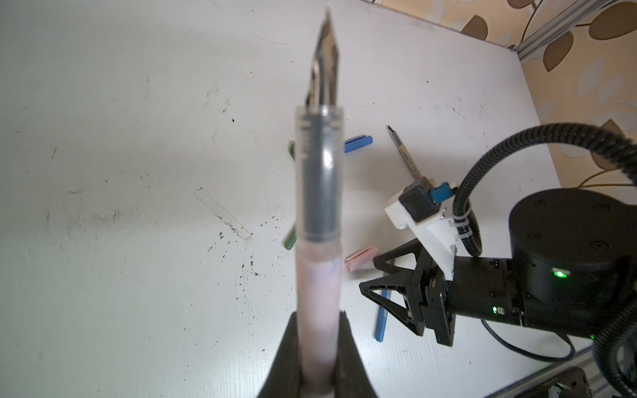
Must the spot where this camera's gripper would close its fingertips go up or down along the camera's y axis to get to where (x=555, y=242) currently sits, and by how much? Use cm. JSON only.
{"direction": "up", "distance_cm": 2.5}

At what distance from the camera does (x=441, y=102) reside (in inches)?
18.74

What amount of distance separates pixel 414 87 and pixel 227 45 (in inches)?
14.03

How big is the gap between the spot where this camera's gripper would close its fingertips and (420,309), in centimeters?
17.7

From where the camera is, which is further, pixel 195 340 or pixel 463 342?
pixel 463 342

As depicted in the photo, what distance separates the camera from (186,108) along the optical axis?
29.5 centimetres

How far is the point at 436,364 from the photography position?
1.090 feet

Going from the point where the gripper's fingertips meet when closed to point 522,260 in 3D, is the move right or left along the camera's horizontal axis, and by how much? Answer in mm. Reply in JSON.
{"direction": "right", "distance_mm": 149}

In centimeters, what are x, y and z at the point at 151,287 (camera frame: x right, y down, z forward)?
(-18.0, 9.1, 24.0)

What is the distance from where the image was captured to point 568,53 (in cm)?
59.3

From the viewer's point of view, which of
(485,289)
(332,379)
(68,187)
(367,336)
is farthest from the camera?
(367,336)

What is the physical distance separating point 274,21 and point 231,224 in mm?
327

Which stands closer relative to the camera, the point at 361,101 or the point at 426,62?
the point at 361,101

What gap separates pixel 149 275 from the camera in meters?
0.24

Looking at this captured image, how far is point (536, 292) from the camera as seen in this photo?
6.57 inches

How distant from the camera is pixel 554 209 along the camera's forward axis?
151 millimetres

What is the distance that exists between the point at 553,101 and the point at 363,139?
2.147 ft

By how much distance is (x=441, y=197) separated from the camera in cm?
21.2

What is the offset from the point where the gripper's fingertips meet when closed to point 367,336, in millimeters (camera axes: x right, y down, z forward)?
(69, 128, 213)

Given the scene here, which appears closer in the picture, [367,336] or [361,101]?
[367,336]

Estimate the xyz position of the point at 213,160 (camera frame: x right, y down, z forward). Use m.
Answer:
(-0.137, -0.047, 0.291)

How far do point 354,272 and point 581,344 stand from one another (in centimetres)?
52.9

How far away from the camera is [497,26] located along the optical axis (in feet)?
1.95

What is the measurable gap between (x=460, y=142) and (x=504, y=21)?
15.59 inches

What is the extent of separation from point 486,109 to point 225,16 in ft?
1.90

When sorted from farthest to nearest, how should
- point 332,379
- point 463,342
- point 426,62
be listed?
1. point 426,62
2. point 463,342
3. point 332,379

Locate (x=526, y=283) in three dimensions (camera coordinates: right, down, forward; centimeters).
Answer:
(16.2, 6.1, 17.2)
